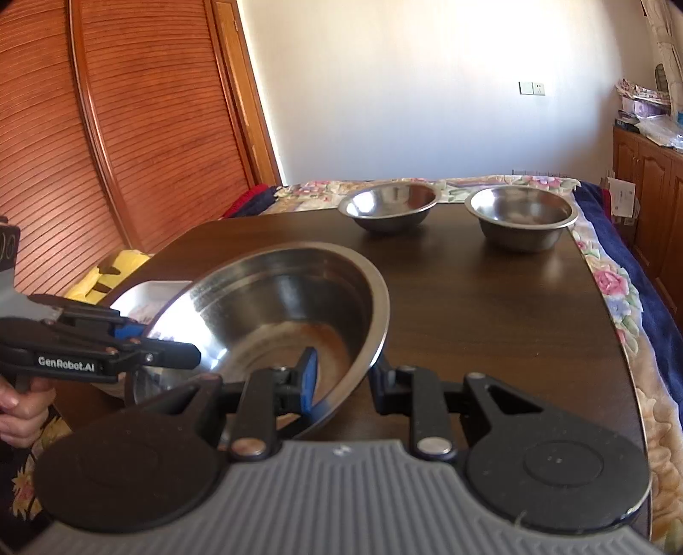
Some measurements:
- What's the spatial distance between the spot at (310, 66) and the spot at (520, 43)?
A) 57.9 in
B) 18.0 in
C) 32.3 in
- A) 57.9 in
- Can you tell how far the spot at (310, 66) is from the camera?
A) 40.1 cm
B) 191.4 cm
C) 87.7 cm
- B) 191.4 cm
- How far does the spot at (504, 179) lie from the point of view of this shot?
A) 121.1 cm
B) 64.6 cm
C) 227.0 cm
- A) 121.1 cm
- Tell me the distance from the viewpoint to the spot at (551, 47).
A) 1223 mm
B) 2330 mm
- A) 1223 mm
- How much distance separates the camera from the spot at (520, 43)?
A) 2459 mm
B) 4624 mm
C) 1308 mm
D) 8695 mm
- C) 1308 mm
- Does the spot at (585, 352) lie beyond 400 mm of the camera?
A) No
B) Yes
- A) No
